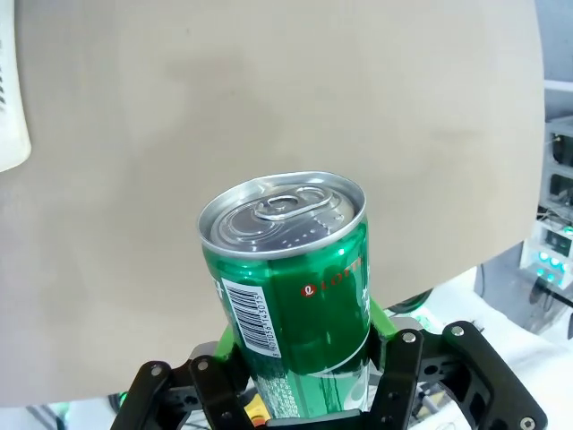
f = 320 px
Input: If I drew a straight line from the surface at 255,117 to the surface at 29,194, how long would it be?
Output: 26.3 centimeters.
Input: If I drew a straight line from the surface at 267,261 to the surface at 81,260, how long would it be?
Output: 31.9 centimeters.
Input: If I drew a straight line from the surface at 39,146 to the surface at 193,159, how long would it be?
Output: 17.1 centimeters.
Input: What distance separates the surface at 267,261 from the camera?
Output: 9.0 centimeters.
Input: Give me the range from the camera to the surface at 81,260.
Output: 30.9 centimeters.
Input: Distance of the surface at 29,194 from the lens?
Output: 26.4 centimeters.
